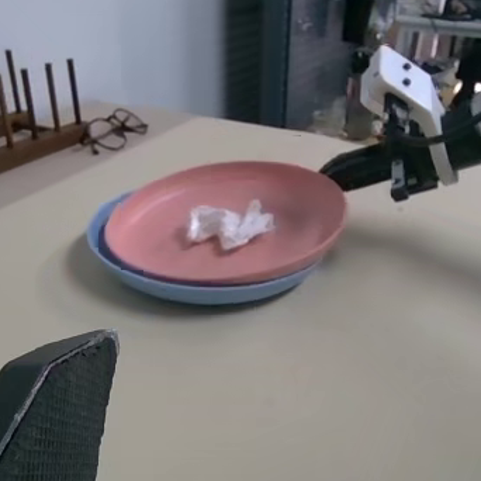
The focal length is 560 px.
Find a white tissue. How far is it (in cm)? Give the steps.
Position in the image: (232, 228)
Opposite edges: (187, 230), (273, 221)
Span in the image = sqrt((273 - 187)^2 + (230 - 221)^2) = 86 px
True span ≈ 7.5 cm
Depth = focal length * true span / span in the image = 560 * 7.5 / 86 = 48.8 cm
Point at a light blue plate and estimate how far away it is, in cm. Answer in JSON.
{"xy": [210, 296], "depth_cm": 37.8}
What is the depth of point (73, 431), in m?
0.082
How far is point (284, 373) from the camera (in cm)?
32.7
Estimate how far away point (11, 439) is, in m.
0.065
